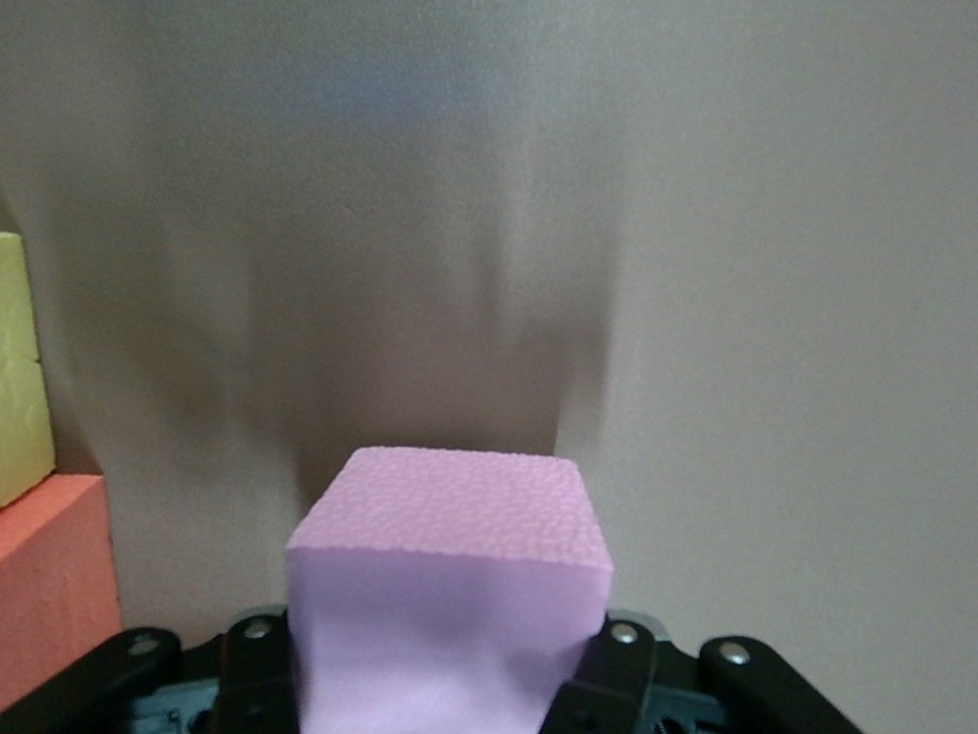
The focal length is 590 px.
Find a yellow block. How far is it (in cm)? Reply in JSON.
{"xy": [25, 419], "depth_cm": 14.4}
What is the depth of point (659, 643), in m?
0.115
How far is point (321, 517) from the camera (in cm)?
11.6
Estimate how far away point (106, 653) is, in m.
0.104
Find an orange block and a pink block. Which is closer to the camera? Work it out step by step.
Orange block: at (58, 592), depth: about 14.5 cm
Pink block: at (450, 572), depth: about 10.6 cm
Compare the depths: 10.6 < 14.5
Closer to the camera: pink block
